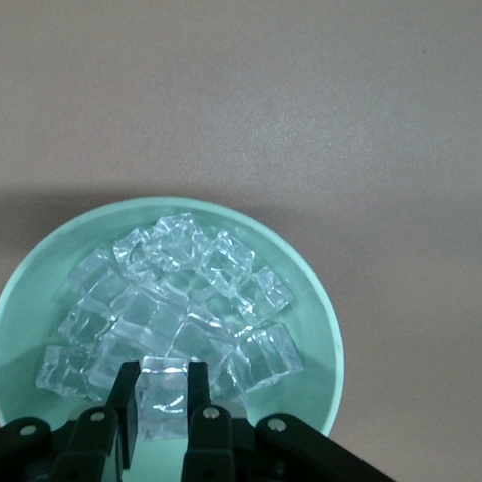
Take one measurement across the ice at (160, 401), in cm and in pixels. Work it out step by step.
True span ≈ 3.0 cm
Endpoints: (160, 439), (161, 359)
Span in pixels = √((161 − 160)² + (439 − 359)²) = 80 px
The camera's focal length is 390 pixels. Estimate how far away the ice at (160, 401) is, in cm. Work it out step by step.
Distance = focal length × true span / span in pixels = 390 × 3.0 / 80 = 14.6 cm
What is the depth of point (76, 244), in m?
0.153
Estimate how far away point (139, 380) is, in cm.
15.0
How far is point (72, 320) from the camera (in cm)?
16.9
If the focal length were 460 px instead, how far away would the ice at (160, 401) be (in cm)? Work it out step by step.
Distance = focal length × true span / span in pixels = 460 × 3.0 / 80 = 17.2 cm
